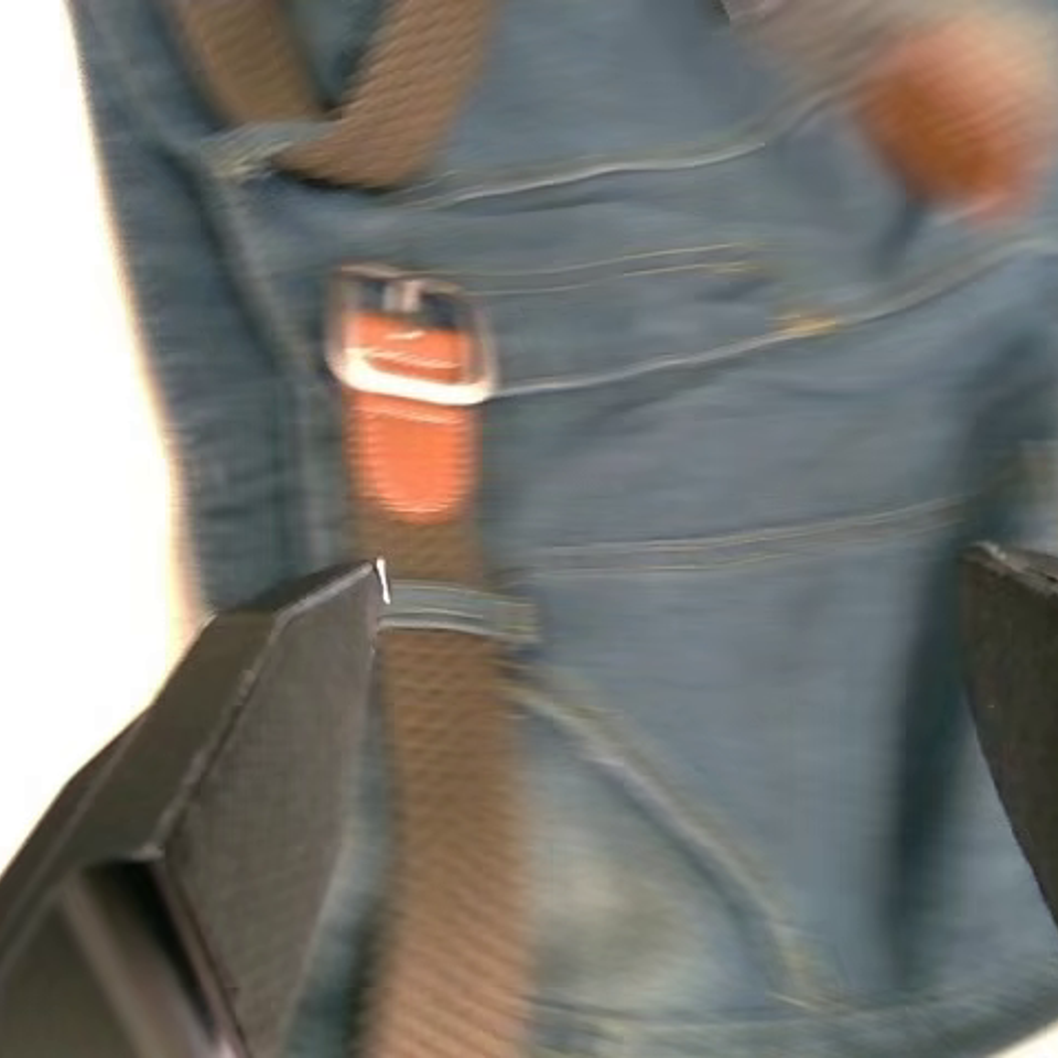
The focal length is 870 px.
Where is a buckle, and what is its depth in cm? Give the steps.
Position in the image: (426, 303)
Edge pixels: (328, 321), (493, 350)
Size in the image = √((493 − 328)² + (350 − 321)²) = 168 px
Physical size ≈ 4.5 cm
Distance = focal length × physical size ÷ size in the image = 870 × 4.5 ÷ 168 = 23.3 cm
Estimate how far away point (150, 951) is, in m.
0.06
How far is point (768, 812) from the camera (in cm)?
23.0
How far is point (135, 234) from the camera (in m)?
0.23
